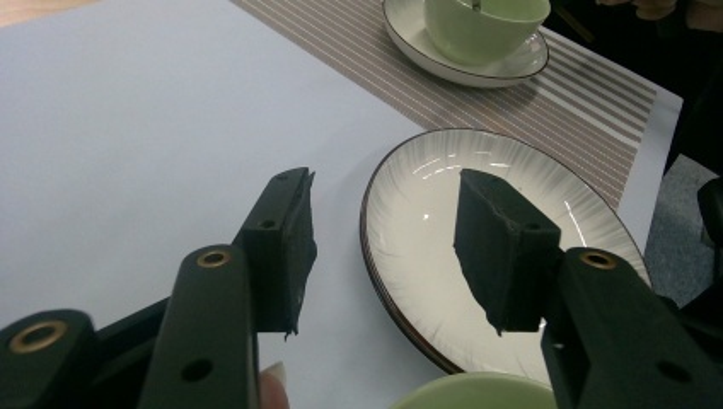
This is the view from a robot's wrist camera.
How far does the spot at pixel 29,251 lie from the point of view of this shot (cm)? 19.8 centimetres.
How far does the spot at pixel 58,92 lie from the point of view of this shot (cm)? 26.5 centimetres.
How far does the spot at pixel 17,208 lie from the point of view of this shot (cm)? 21.0 centimetres.
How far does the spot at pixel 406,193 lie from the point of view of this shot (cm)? 25.1 centimetres.
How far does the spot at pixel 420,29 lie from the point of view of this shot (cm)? 39.7 centimetres.
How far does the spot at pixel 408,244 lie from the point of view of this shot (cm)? 23.1 centimetres.
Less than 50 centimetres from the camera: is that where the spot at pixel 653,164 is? Yes.
